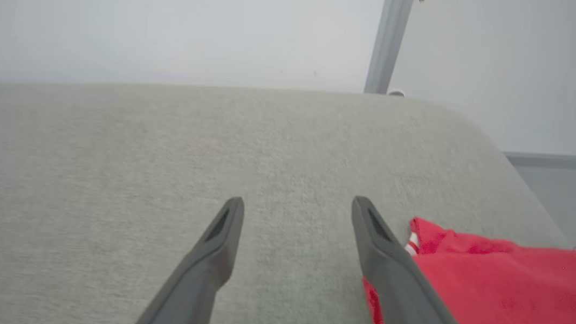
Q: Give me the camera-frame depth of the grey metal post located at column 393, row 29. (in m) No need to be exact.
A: 0.50 m
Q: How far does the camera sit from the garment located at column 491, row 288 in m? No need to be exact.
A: 0.15 m
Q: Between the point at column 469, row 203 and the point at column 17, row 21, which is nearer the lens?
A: the point at column 469, row 203
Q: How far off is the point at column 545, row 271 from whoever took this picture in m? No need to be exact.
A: 0.15 m
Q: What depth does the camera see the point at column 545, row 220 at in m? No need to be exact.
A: 0.23 m
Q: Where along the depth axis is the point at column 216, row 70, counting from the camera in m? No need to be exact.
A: 0.53 m
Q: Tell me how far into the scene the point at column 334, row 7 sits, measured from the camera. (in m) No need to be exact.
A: 0.45 m
